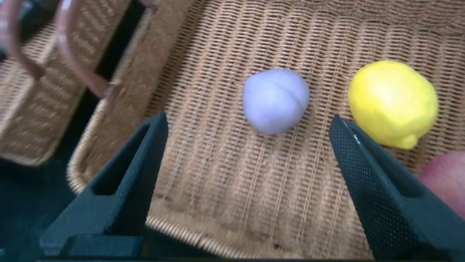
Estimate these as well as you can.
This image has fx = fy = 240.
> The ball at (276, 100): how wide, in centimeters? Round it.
About 6 cm.
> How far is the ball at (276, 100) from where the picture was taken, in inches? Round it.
About 9 in.
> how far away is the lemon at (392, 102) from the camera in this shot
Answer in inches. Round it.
About 8 in.
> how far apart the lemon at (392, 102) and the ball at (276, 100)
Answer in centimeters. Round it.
About 10 cm.
